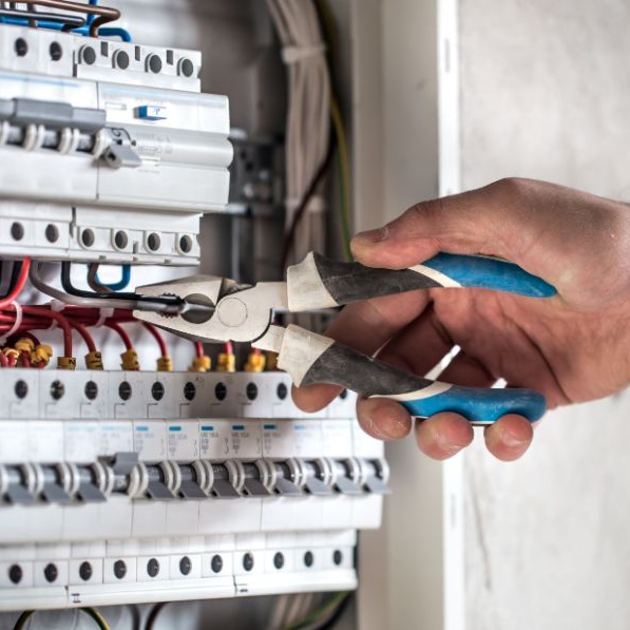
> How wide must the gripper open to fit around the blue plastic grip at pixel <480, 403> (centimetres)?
roughly 1.4 centimetres
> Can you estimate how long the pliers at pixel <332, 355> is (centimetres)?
roughly 16.2 centimetres
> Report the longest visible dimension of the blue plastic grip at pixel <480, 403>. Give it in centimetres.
roughly 6.2 centimetres
